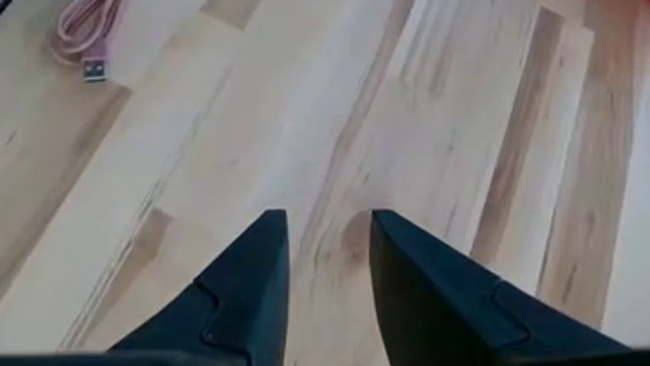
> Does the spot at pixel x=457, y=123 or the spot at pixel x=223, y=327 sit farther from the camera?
the spot at pixel x=457, y=123
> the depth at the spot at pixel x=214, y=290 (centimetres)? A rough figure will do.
7 cm
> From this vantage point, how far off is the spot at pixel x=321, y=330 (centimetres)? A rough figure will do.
31 cm
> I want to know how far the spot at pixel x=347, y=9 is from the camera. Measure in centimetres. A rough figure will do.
38 cm
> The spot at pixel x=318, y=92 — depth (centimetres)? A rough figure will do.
35 cm
